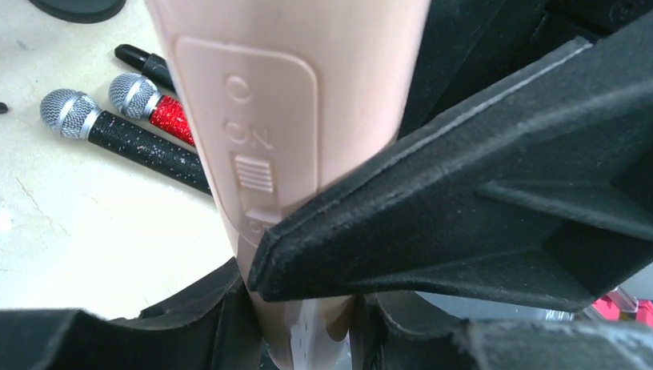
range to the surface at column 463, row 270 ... 7.0 centimeters
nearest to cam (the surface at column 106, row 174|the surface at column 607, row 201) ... the surface at column 607, row 201
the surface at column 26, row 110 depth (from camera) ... 36.4 centimeters
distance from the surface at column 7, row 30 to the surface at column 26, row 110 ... 9.2 centimeters
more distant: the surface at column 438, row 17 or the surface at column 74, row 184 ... the surface at column 74, row 184
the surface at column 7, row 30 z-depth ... 37.1 centimeters
